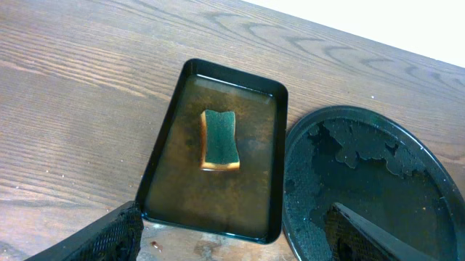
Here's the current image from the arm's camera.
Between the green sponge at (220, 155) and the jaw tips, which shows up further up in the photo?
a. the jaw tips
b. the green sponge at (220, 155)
b. the green sponge at (220, 155)
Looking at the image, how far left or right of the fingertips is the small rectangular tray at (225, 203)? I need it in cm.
1.3 cm to the left.
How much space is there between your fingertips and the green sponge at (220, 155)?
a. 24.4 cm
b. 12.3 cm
a. 24.4 cm
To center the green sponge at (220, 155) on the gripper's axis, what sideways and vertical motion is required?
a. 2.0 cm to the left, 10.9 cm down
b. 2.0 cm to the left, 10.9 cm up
a. 2.0 cm to the left, 10.9 cm down
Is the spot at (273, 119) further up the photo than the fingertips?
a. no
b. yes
b. yes
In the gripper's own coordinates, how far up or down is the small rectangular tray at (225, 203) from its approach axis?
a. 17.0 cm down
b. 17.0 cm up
a. 17.0 cm down
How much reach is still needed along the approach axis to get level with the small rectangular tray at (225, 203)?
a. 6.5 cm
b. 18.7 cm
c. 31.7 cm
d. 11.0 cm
b. 18.7 cm
